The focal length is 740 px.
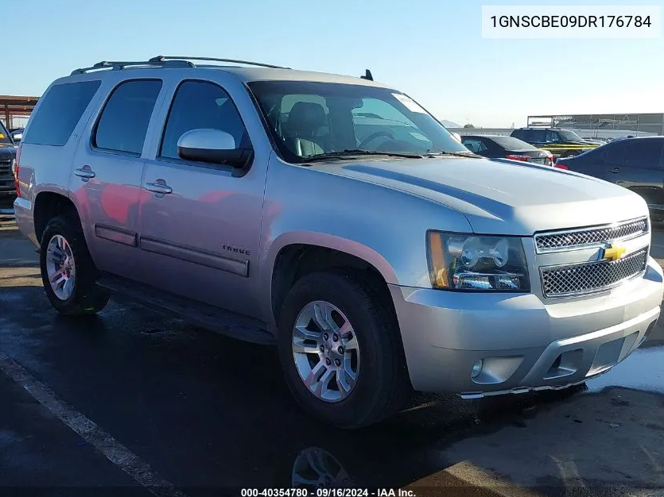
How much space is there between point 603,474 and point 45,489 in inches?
99.7

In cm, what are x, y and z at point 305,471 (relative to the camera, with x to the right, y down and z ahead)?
(-12, 104, 343)

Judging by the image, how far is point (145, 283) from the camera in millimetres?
5312

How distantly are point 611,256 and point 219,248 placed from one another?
2.21 meters

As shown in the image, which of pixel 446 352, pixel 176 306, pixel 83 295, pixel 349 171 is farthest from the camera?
pixel 83 295

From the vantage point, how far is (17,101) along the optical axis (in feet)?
93.3

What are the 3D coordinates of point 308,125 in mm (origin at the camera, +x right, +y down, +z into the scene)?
(-149, -765, 4586)

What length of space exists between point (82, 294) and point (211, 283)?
1.92m

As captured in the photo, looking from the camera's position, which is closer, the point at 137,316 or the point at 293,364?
the point at 293,364

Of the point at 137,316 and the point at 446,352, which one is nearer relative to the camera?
the point at 446,352

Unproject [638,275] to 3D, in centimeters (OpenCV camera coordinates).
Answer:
(167, 15, 403)

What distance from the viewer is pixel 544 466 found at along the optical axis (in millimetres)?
3505

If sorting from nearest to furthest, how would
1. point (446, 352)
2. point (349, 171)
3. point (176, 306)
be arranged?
point (446, 352)
point (349, 171)
point (176, 306)

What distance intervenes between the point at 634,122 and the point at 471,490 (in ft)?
164

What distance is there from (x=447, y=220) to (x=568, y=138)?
82.0 ft

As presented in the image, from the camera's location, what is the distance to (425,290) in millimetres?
3391

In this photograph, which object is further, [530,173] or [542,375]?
[530,173]

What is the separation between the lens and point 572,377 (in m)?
3.62

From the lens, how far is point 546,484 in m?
3.32

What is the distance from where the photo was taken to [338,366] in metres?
3.87

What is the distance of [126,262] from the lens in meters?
5.37

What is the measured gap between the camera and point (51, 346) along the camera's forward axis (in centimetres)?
540

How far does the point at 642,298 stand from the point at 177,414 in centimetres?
259
